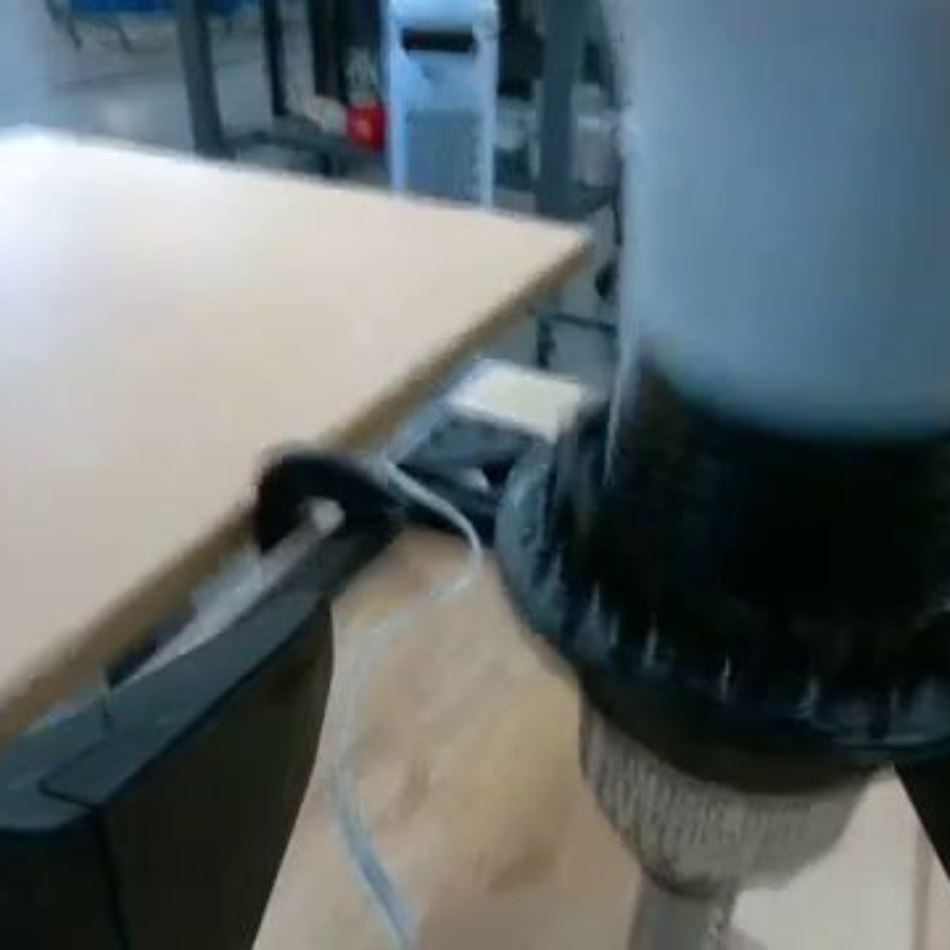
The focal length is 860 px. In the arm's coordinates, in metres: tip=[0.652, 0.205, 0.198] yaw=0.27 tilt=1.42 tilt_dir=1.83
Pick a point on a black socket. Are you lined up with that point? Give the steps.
Black socket: at (779, 552)
Going straight down, the gripper lands: below the picture
Offset right in the picture ≈ 0.010 m
Offset up in the picture ≈ -0.027 m (measured parallel to the ground, though from here the point appears above the landing spot)
Picture right, in the arm's axes = (cos(yaw), sin(yaw)) = (cos(0.27), sin(0.27)) = (0.964, 0.267)
Picture up, in the arm's axes = (-sin(yaw), cos(yaw)) = (-0.267, 0.964)
Move = offset right * picture right + offset up * picture up = 0.010 * (0.964, 0.267) + (-0.027) * (-0.267, 0.964) = (0.017, -0.023) m
New position = tip + move = (0.652, 0.205) + (0.017, -0.023) = (0.669, 0.182) m
Distance to move = sqrt(0.017^2 + (-0.023)^2) = 0.029 m
Lined up (within 0.02 m)? 0.029 >= 0.02, so no
